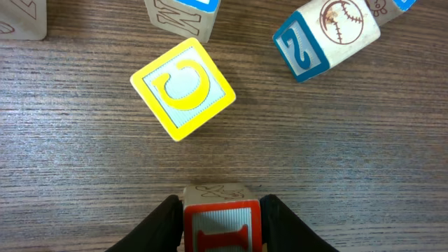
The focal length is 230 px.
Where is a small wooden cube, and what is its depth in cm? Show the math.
Location: (221, 206)
Edge pixels: (184, 217), (260, 217)
Size in the image = 260 − 184 = 76 px
Real size ≈ 2.7 cm
Depth = focal length × real size / size in the image = 230 × 2.7 / 76 = 8.2 cm
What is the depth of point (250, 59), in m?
0.12
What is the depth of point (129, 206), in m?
0.11
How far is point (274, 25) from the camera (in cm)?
12.7
